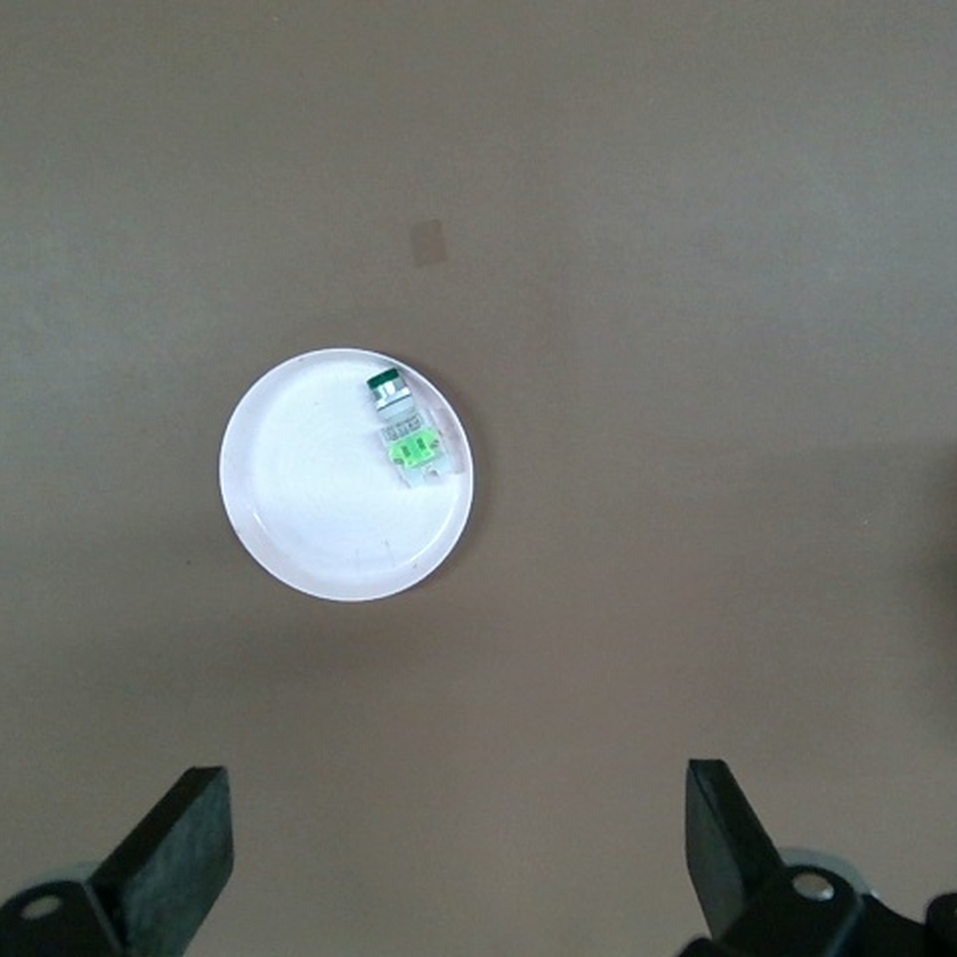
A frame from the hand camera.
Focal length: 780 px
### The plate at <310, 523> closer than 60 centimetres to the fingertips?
Yes

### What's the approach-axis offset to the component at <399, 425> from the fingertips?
0.387 metres

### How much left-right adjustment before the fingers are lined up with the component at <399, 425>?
Left by 0.070 metres

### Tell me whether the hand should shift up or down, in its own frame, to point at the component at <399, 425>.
Up

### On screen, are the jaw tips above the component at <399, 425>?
No

